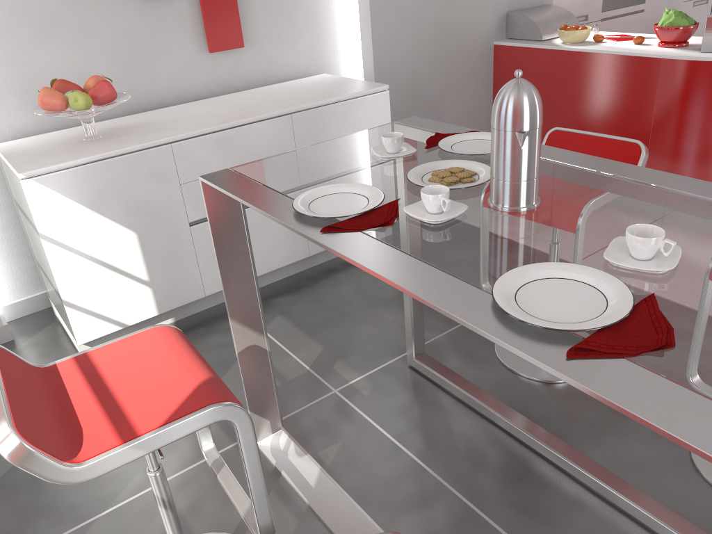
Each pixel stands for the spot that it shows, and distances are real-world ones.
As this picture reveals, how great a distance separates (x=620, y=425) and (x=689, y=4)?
16.0ft

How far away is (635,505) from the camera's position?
1765 mm

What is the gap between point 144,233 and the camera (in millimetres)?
2696

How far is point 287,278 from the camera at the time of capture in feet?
10.8

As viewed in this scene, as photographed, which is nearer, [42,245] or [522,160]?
[522,160]

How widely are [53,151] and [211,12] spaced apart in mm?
1144

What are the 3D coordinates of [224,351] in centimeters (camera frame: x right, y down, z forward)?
(-58, 37, 272)

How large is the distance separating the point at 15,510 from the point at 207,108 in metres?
1.95

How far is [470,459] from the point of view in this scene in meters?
2.04

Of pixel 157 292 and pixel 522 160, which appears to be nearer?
pixel 522 160

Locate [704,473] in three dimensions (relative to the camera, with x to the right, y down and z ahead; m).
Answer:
(1.07, 0.63, 1.90)

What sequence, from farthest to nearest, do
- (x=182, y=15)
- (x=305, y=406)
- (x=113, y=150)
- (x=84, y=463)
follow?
(x=182, y=15) > (x=113, y=150) > (x=305, y=406) > (x=84, y=463)

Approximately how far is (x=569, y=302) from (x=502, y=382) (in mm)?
1462

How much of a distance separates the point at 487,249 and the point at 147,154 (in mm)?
1858

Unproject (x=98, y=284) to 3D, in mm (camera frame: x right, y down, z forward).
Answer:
(-1106, 73, 2646)

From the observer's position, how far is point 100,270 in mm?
2633

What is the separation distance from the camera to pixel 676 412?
748mm

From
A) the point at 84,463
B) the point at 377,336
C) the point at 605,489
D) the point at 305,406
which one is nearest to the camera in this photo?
the point at 84,463

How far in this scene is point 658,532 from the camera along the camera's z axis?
67.9 inches

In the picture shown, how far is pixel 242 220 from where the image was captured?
1.80m

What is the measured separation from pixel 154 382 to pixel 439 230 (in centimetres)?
69

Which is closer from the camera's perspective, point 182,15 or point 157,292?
point 157,292

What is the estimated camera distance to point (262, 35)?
3.44m
